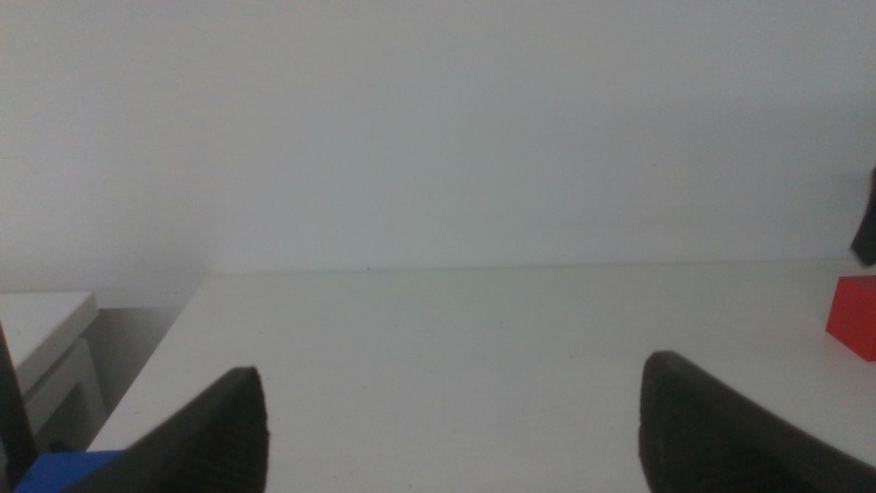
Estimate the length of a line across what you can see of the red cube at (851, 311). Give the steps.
Actual span ≈ 5.8 cm
Edge pixels: (851, 277), (851, 348)
Span in pixels = 348 - 277 = 71 px
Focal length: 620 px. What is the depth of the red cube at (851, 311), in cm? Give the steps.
Depth = focal length * actual span / span in pixels = 620 * 5.8 / 71 = 50.6 cm
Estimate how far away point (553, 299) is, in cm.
59.9
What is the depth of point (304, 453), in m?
0.405
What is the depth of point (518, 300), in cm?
59.8
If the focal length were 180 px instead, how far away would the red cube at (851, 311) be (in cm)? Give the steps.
Depth = focal length * actual span / span in pixels = 180 * 5.8 / 71 = 14.7 cm
